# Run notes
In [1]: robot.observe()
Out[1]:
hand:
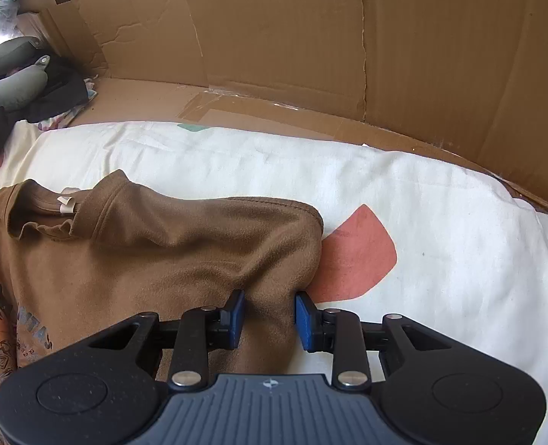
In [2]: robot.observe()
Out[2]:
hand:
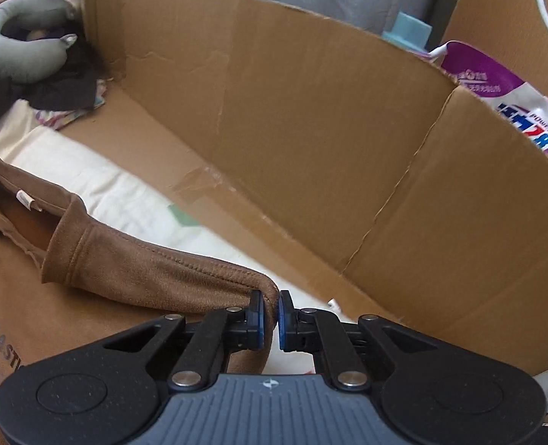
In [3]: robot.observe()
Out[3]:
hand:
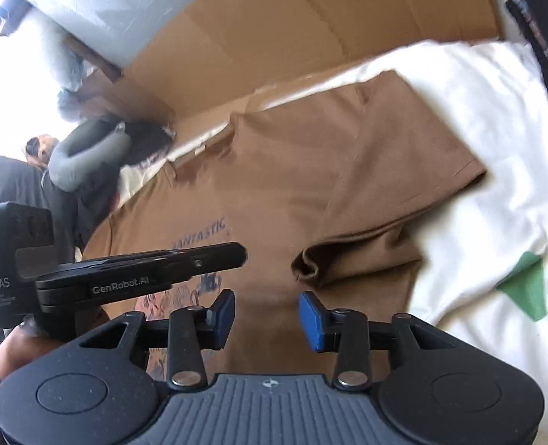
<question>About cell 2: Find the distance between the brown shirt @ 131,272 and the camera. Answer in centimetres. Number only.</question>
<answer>15.5</answer>
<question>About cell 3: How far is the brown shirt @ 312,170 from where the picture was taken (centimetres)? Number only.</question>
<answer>28.2</answer>
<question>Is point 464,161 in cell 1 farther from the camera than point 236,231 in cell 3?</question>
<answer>No</answer>
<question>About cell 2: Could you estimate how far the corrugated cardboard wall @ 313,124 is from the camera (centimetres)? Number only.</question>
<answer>22.0</answer>
